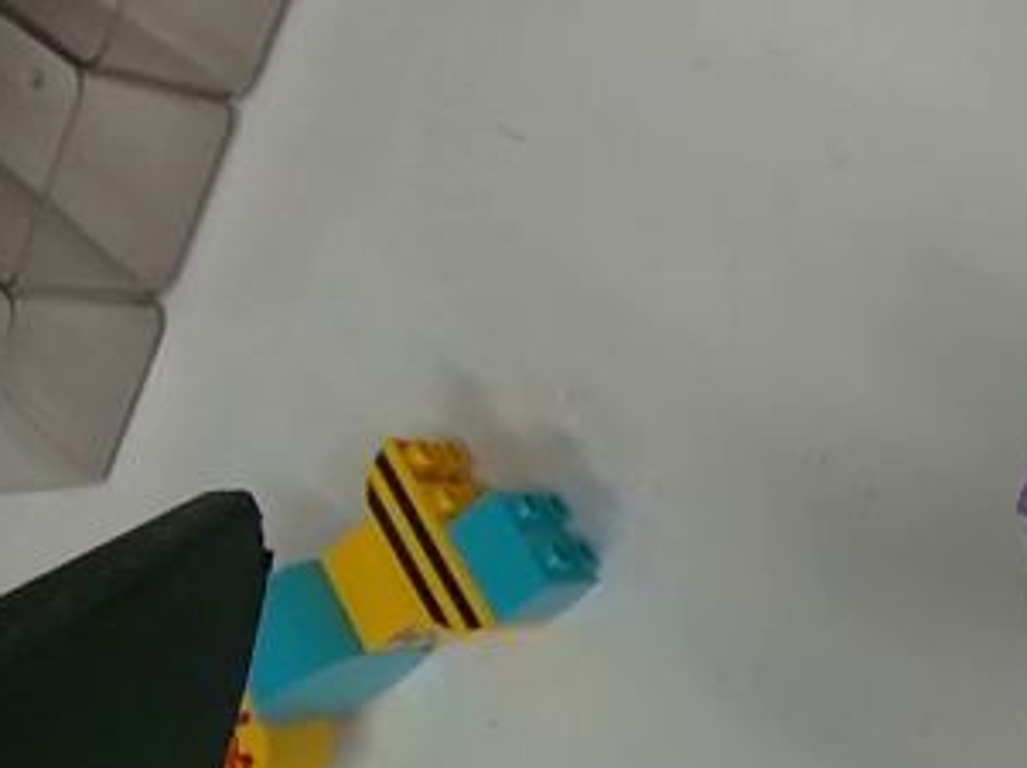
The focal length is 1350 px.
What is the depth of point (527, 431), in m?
0.400
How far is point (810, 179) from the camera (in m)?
0.356
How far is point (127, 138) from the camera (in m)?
0.432
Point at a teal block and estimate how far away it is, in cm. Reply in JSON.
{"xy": [520, 541], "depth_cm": 36.3}
